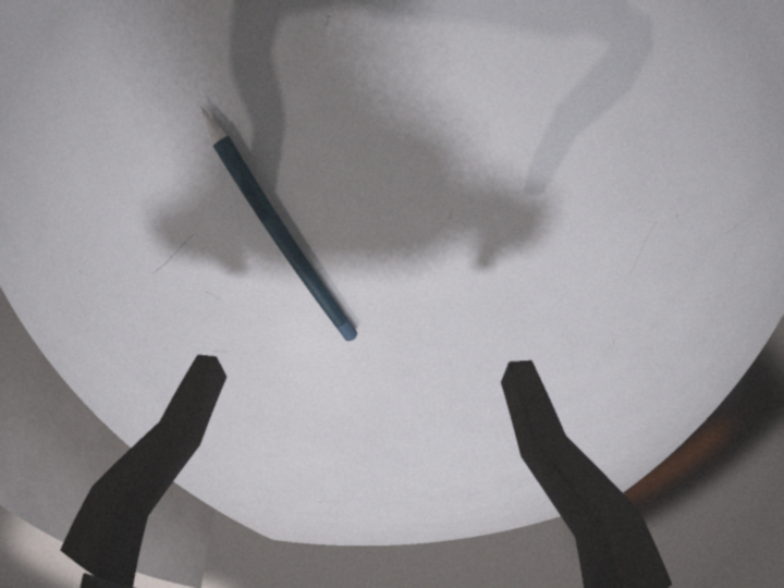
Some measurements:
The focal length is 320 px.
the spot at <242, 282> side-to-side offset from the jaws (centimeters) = 6 left
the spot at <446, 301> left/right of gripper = right
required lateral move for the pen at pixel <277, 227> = left
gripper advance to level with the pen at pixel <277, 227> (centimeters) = 5
